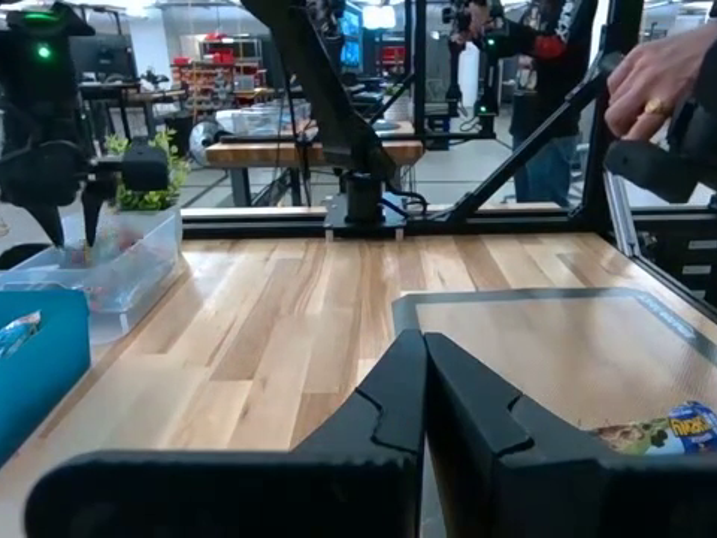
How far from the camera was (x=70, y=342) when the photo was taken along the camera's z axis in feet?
1.368

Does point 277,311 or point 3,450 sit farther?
point 277,311

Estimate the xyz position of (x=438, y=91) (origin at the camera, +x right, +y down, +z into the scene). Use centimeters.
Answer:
(35.3, -77.6, 210.8)

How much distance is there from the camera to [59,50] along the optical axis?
1.360ft

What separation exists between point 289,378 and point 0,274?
1.050ft

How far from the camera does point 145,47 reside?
4073 millimetres

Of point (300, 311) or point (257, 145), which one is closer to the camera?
point (300, 311)

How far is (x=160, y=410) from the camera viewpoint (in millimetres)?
395

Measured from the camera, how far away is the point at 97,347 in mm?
489

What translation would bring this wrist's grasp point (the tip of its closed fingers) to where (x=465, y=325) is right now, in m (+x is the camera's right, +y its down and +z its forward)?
(0.096, 0.039, 0.394)

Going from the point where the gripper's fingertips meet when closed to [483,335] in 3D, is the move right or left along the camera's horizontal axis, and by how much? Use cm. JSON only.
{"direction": "right", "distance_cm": 11.0}

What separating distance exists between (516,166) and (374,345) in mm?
400

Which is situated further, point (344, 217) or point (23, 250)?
point (344, 217)

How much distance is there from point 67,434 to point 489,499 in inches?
15.75

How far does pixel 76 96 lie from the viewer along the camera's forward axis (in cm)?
44.3

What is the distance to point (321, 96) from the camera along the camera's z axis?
64.0cm

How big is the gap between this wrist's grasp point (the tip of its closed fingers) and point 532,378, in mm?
340

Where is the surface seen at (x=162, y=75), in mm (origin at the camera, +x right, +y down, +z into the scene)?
(-1632, -1615, 4129)

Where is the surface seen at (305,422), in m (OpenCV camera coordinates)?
(-0.040, 0.118, 0.374)

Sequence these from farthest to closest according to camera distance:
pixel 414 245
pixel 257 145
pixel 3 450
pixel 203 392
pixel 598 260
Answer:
1. pixel 257 145
2. pixel 414 245
3. pixel 598 260
4. pixel 203 392
5. pixel 3 450

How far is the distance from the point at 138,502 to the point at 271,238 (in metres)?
0.757

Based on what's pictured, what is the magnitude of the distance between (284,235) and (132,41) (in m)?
4.123

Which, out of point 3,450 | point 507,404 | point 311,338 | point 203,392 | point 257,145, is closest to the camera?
point 507,404

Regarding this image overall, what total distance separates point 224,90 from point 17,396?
13.887 ft

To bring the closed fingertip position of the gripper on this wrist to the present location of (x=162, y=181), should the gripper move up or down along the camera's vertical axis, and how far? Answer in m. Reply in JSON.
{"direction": "up", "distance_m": 0.107}

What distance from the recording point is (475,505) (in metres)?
0.066

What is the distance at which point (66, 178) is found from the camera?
1.399 feet
